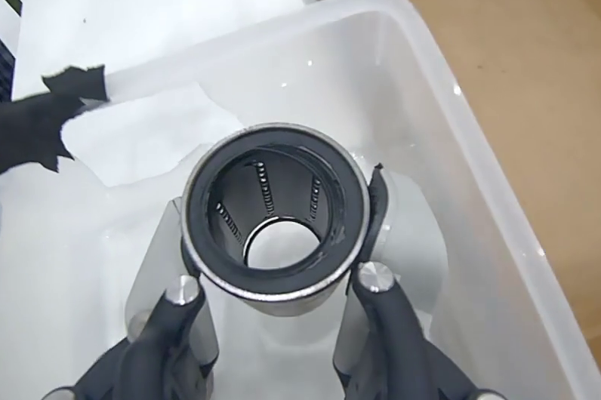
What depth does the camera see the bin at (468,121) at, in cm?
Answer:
Around 10.3cm
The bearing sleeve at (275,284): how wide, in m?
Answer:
Around 0.053m
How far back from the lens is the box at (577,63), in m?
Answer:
Around 0.203m
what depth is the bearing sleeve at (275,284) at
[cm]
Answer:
Around 9.4cm
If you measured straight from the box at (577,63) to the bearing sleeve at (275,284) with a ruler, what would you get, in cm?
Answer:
Around 23.0cm
